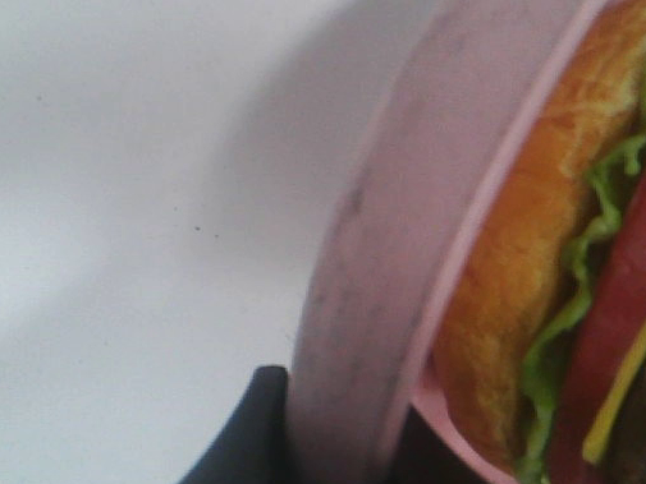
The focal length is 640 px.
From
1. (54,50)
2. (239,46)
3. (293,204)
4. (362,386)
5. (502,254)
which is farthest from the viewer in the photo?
(293,204)

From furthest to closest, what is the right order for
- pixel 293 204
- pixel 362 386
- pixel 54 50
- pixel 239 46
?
1. pixel 293 204
2. pixel 239 46
3. pixel 54 50
4. pixel 362 386

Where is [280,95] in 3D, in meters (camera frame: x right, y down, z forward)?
(-0.014, -0.047, 0.204)

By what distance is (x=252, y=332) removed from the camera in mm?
226

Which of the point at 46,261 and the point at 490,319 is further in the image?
the point at 46,261

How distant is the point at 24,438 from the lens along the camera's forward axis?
191 mm

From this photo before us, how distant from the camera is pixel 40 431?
7.59 inches

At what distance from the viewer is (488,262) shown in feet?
0.384

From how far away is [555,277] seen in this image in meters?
0.111

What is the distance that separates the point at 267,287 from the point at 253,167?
44 millimetres

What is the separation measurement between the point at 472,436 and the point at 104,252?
0.116 meters

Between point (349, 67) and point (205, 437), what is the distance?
0.139m

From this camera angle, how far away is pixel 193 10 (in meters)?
0.181

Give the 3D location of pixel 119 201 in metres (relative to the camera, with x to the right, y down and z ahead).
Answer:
(-0.059, -0.012, 0.185)

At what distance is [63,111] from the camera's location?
17.0 cm

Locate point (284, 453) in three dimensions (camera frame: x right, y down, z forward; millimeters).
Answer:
(-6, 31, 93)

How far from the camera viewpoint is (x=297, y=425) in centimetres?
8.9

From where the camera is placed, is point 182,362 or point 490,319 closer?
point 490,319

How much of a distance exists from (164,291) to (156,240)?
18 mm

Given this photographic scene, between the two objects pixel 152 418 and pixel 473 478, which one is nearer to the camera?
pixel 473 478

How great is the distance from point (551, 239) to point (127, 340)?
0.452 ft

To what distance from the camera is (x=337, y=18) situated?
0.682ft
